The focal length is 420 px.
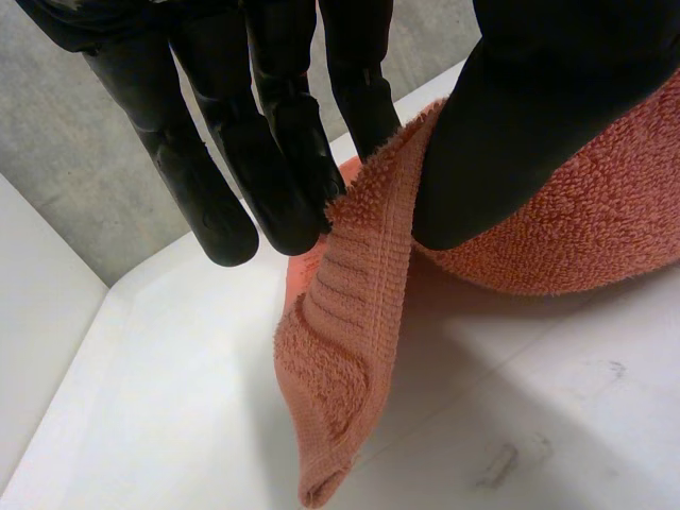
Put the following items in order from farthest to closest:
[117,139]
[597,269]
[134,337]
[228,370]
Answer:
[117,139], [134,337], [228,370], [597,269]

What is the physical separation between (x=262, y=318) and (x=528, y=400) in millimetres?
185

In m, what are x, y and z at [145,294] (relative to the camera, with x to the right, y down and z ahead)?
(-0.220, 0.041, 0.466)

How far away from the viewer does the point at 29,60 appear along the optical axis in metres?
0.51

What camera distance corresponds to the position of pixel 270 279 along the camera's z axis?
32.3 cm

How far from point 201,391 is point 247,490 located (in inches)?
3.61

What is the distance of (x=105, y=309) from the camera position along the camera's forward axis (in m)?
0.51

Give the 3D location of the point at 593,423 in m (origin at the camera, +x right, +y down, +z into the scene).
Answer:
(0.072, 0.047, 0.118)

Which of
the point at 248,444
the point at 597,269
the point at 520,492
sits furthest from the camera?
the point at 248,444

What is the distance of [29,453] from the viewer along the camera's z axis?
302mm

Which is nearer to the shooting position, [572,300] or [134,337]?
[572,300]

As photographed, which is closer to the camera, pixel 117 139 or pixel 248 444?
pixel 248 444

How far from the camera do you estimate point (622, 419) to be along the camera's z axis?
115 mm

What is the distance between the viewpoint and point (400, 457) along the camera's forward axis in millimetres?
140

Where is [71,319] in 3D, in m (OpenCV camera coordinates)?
(-0.306, 0.069, 0.470)

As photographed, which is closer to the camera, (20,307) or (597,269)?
(597,269)

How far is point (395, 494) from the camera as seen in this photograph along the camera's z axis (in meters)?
0.13

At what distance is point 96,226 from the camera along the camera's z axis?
0.59m

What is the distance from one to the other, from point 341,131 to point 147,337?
1.419ft

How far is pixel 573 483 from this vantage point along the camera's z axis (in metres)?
0.11

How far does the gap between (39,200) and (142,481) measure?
505mm

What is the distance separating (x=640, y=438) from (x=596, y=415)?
0.037ft

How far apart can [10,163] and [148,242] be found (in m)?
0.19
